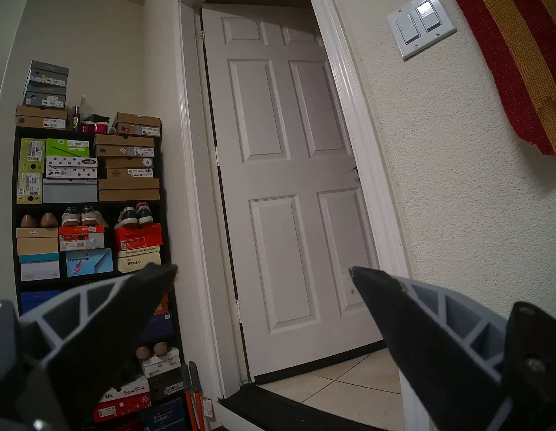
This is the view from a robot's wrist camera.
How far off is pixel (151, 87) from whoever took this picture? Roughly is fine. Say it as you would aloud.
=> five feet
If I'm looking through this camera, how far away is the door at (296, 175)? Roughly is fine. Say it as you would aloud.
=> four feet
I'd like to know which is nearer the camera: pixel (484, 28) or pixel (91, 60).
=> pixel (484, 28)
Please report the distance between the lens and pixel (272, 207). Roughly is fine. Say it as you would aloud.
=> four feet
How far are pixel (272, 207) and pixel (100, 250) from each other? Roughly is fine. Say it as you would aloud.
=> three feet
Distance from camera to pixel (100, 250): does it exceed 2 feet?
=> yes
